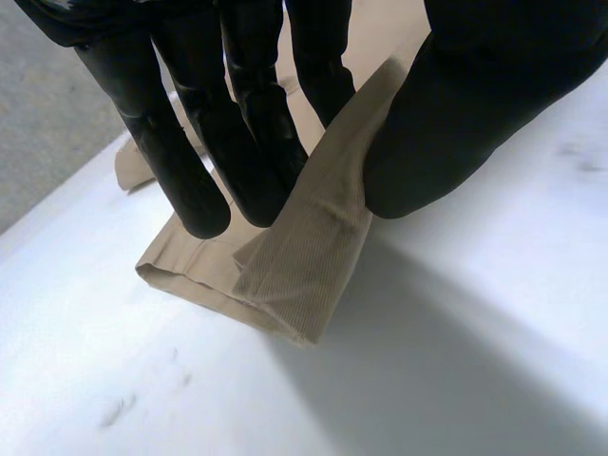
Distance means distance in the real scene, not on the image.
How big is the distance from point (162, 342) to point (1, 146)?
22.49 inches

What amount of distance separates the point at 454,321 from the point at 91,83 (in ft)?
2.258

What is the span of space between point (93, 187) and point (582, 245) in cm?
57.7

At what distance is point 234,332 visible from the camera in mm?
213

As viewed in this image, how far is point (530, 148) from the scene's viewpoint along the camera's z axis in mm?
194

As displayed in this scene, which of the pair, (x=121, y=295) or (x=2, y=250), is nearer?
(x=121, y=295)

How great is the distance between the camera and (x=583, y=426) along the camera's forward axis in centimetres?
12.0

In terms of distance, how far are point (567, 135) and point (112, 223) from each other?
416mm

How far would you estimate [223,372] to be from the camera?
19.8cm

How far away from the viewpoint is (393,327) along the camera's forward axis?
0.168 metres

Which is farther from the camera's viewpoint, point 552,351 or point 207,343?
point 207,343

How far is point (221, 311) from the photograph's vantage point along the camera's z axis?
0.229 metres

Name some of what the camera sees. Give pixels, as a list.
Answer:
- shorts (295, 275)

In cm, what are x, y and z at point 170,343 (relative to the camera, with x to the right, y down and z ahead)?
(-8.4, 7.1, 23.3)

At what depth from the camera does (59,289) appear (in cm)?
37.1

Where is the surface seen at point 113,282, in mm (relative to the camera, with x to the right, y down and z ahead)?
(-166, 45, 322)

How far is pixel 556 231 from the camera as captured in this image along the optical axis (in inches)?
6.36

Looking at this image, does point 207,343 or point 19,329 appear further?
point 19,329
